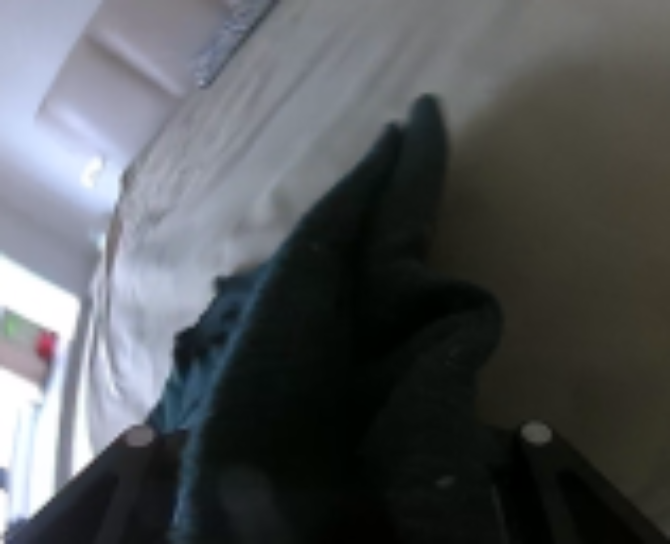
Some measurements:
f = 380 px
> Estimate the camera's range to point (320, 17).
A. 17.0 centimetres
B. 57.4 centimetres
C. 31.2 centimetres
B
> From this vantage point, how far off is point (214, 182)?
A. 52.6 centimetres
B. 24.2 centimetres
A
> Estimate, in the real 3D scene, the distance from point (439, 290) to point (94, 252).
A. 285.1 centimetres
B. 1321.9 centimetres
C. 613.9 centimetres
A
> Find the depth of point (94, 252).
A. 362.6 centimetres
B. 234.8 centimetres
B
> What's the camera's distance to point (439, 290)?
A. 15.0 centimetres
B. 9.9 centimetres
B
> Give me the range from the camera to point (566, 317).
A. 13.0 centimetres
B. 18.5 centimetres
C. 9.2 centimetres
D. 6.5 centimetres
A
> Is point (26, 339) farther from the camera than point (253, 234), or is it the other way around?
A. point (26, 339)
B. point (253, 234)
A
